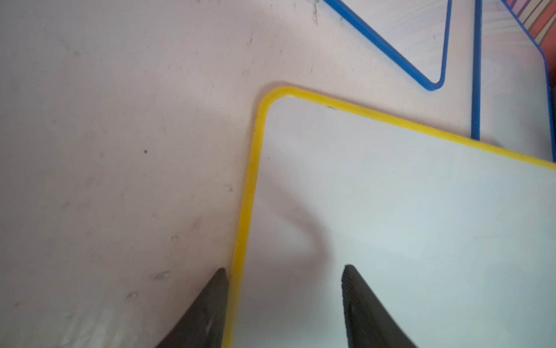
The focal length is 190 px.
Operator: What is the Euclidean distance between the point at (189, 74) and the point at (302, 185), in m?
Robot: 0.086m
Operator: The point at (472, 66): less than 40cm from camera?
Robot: yes
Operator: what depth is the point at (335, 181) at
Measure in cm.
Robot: 12.9cm
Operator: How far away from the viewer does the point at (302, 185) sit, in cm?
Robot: 12.1cm
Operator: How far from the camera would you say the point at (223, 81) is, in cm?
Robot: 11.1cm
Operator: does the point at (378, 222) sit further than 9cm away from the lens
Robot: yes
